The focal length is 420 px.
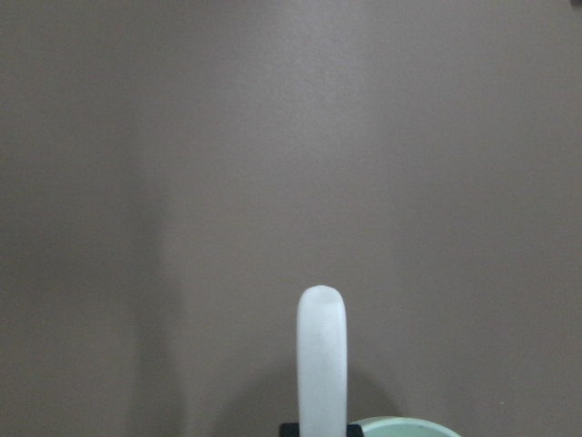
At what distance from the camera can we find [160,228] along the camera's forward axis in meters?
0.257

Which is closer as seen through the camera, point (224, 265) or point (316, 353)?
point (316, 353)

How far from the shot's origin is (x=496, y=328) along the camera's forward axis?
12.02 inches

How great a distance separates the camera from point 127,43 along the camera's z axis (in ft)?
0.892

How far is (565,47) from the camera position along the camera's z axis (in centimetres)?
37.4

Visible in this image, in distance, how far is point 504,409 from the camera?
0.968ft

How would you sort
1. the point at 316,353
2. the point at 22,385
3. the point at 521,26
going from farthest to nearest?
1. the point at 521,26
2. the point at 22,385
3. the point at 316,353

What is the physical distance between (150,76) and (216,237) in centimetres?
11.2

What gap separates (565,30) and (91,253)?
0.430 m

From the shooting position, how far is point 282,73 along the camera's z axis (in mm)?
297

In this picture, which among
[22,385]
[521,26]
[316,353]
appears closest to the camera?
[316,353]

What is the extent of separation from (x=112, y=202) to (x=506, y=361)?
11.35 inches

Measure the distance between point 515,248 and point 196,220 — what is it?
0.237 metres

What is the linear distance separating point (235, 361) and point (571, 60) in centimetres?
38.2

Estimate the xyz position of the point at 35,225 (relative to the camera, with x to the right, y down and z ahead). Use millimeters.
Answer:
(-145, 2, 239)

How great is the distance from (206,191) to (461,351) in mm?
206

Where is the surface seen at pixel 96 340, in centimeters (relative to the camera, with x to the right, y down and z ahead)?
(-10.9, 6.7, 23.7)

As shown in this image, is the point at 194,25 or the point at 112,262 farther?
the point at 194,25

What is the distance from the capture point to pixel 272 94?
29.2cm

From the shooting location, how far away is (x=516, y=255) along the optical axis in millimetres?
321

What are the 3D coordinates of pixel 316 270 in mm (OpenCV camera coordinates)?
(17, 33, 278)

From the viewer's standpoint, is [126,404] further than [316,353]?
Yes

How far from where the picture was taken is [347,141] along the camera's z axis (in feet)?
0.986
